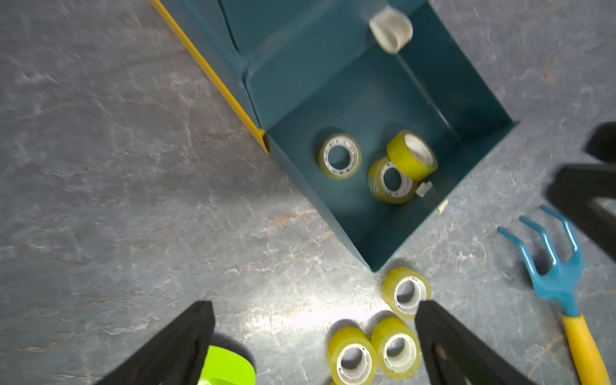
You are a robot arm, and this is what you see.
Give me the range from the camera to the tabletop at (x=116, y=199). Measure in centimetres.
21 centimetres

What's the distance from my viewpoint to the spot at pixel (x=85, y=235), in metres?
0.21 metres

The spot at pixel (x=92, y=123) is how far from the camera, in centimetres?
21 centimetres

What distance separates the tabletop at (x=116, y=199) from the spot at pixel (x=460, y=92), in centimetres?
36 centimetres

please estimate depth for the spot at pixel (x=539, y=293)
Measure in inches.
9 inches

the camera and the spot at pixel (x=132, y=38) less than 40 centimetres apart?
Yep

